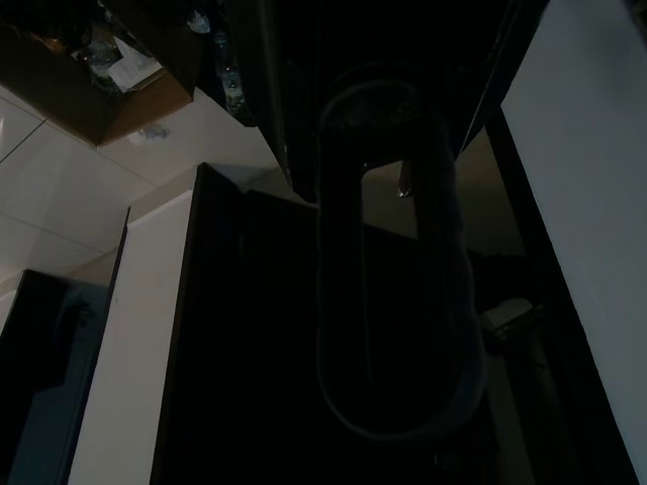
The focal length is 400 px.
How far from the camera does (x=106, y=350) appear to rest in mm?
1037

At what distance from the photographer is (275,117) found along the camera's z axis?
2.67 inches

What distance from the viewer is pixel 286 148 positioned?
0.242ft

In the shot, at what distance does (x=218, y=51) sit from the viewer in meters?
0.825

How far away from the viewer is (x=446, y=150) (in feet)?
0.206

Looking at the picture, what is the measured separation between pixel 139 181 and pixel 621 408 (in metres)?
1.211

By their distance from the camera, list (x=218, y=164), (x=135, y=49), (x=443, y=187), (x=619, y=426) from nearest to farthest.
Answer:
(x=443, y=187) → (x=619, y=426) → (x=135, y=49) → (x=218, y=164)

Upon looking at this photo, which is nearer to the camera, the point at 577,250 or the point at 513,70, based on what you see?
the point at 513,70

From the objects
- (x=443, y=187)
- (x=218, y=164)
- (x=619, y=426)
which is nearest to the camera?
(x=443, y=187)

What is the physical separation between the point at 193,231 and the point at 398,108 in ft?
3.369

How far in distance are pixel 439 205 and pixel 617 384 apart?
1.766 feet

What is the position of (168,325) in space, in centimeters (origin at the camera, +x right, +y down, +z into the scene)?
(-36.7, 17.9, 93.5)

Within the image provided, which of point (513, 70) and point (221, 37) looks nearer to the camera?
point (513, 70)

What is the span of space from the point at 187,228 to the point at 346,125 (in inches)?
41.04

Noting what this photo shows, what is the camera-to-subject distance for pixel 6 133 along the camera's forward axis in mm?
976

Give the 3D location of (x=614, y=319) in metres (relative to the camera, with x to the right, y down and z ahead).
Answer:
(0.354, 0.086, 0.482)

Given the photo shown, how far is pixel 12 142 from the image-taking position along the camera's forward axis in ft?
3.289

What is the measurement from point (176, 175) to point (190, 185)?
0.086 metres

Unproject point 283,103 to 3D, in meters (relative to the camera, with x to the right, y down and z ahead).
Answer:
(-0.007, -0.024, 0.065)

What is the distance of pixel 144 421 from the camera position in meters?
0.855

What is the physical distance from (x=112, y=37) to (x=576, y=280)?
0.871m

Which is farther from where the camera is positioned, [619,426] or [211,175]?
[211,175]

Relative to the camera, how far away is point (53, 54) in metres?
0.786
